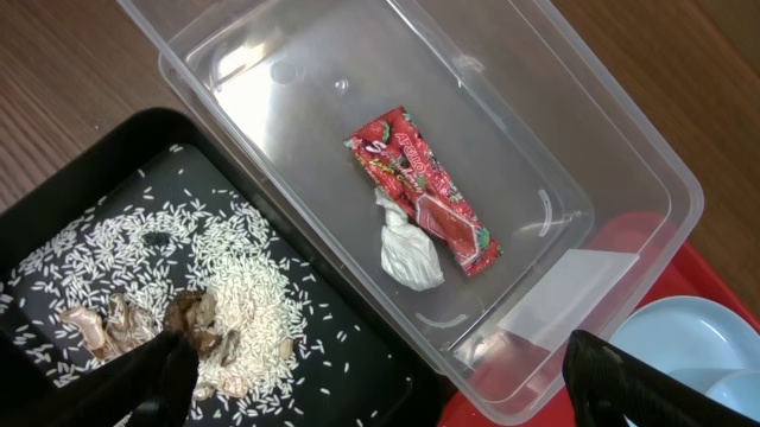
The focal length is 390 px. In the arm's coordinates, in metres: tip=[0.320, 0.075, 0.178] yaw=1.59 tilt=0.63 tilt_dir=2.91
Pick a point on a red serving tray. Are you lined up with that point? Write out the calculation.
Red serving tray: pixel (690, 278)
Where the gripper would land, going straight down: (333, 299)
Error right in the picture ≈ 0.304 m
Error up in the picture ≈ 0.017 m
Picture right, in the arm's axes = (cos(yaw), sin(yaw)) = (cos(1.59), sin(1.59)) = (-0.019, 1.000)
Picture up, in the arm's axes = (-sin(yaw), cos(yaw)) = (-1.000, -0.019)
Move = error right · picture right + error up · picture up = 0.304 · (-0.019, 1.000) + 0.017 · (-1.000, -0.019) = (-0.023, 0.304) m
New position = tip + move = (0.320, 0.075) + (-0.023, 0.304) = (0.297, 0.379) m
Distance to move = √((-0.023)² + 0.304²) = 0.305 m
Lined up (within 0.02 m)? 0.305 ≥ 0.02, so no
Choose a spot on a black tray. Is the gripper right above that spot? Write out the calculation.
Black tray: pixel (388, 386)
Where the gripper would land, going straight down: (333, 299)
Error right in the picture ≈ 0.042 m
Error up in the picture ≈ -0.062 m
Picture right, in the arm's axes = (cos(yaw), sin(yaw)) = (cos(1.59), sin(1.59)) = (-0.019, 1.000)
Picture up, in the arm's axes = (-sin(yaw), cos(yaw)) = (-1.000, -0.019)
Move = error right · picture right + error up · picture up = 0.042 · (-0.019, 1.000) + (-0.062) · (-1.000, -0.019) = (0.061, 0.043) m
New position = tip + move = (0.320, 0.075) + (0.061, 0.043) = (0.381, 0.118) m
Distance to move = √(0.061² + 0.043²) = 0.075 m
Lined up (within 0.02 m)? 0.075 ≥ 0.02, so no
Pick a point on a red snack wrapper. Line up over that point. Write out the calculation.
Red snack wrapper: pixel (388, 146)
Where the gripper would land, going straight down: (333, 299)
Error right in the picture ≈ 0.035 m
Error up in the picture ≈ 0.109 m
Picture right, in the arm's axes = (cos(yaw), sin(yaw)) = (cos(1.59), sin(1.59)) = (-0.019, 1.000)
Picture up, in the arm's axes = (-sin(yaw), cos(yaw)) = (-1.000, -0.019)
Move = error right · picture right + error up · picture up = 0.035 · (-0.019, 1.000) + 0.109 · (-1.000, -0.019) = (-0.110, 0.033) m
New position = tip + move = (0.320, 0.075) + (-0.110, 0.033) = (0.210, 0.108) m
Distance to move = √((-0.110)² + 0.033²) = 0.115 m
Lined up before the move (within 0.02 m)? 0.115 ≥ 0.02, so no
